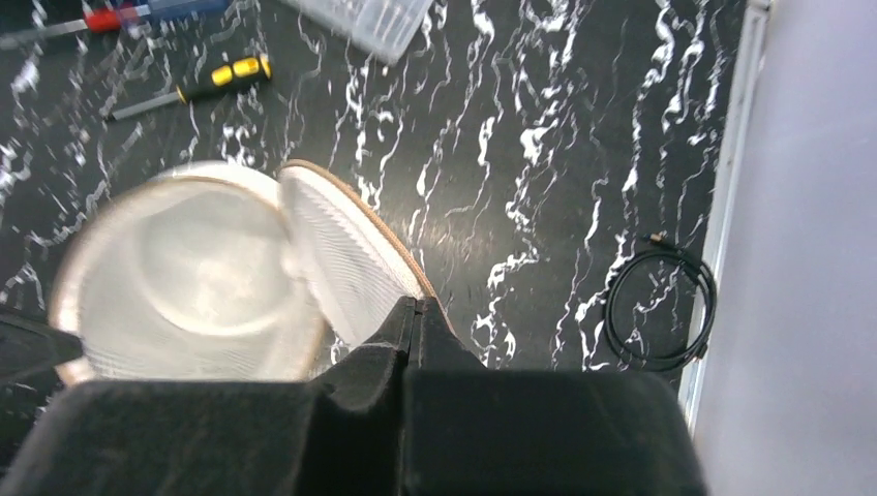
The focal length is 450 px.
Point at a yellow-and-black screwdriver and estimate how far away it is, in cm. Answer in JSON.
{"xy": [239, 74], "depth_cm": 41.2}
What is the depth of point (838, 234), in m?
0.441
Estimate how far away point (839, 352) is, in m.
0.414
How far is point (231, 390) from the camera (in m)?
0.033
